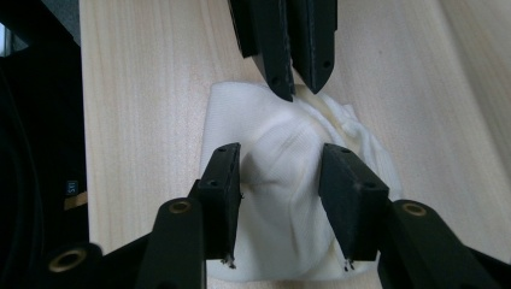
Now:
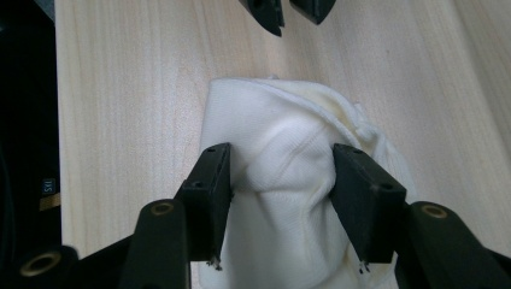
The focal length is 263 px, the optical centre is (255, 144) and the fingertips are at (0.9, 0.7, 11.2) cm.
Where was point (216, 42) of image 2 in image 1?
[223, 49]
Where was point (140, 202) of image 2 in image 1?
[157, 194]
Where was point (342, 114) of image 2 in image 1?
[329, 111]
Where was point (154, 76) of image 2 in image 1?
[168, 81]
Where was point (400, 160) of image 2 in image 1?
[386, 156]
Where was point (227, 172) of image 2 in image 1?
[237, 171]
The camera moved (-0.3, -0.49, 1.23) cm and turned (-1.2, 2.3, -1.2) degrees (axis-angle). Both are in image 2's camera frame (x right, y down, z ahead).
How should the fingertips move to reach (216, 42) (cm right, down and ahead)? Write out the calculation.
Same point in image 1: (223, 49)
Lens distortion: small
Corrected for the turn = (223, 49) rotated by (1.2, -2.3, 1.2) degrees = (214, 41)
Disparity in x = 214 - 216 = -2 px, too small to triangulate
Depth by eye: about 13.7 cm
Right of the camera = (x - centre x) * depth / focal length = (216 - 255) * 13.7 / 263 = -2.0 cm
Down from the camera = (y - centre y) * depth / focal length = (42 - 144) * 13.7 / 263 = -5.3 cm
Offset = (right, down, depth) - fingertips = (-2.0, -5.3, 13.7) - (0.9, 0.7, 11.2) = (-2.9, -6.0, 2.5) cm
Would closing now pinch that exact spot? no
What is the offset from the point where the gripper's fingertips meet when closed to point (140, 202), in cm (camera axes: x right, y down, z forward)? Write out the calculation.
Same point in image 1: (157, 194)
Lens distortion: small
Corrected for the turn = (157, 194) rotated by (1.2, -2.3, 1.2) degrees = (144, 187)
Disparity in y = 187 - 202 = -15 px
Pixels from centre = 187 - 144 = 43 px
Depth = (focal length * move down - pixels from centre * move ahead) / disparity = (263 * (-0.49) - 43 * 1.23) / (-15) = (-128.87 - 52.89) / (-15) = -181.76 / (-15) = 12.1 cm
Right of the camera = (x - centre x) * depth / focal length = (140 - 255) * 12.1 / 263 = -5.3 cm
Down from the camera = (y - centre y) * depth / focal length = (202 - 144) * 12.1 / 263 = 2.7 cm
Offset = (right, down, depth) - fingertips = (-5.3, 2.7, 12.1) - (0.9, 0.7, 11.2) = (-6.2, 2.0, 0.9) cm
Would closing now pinch that exact spot? no
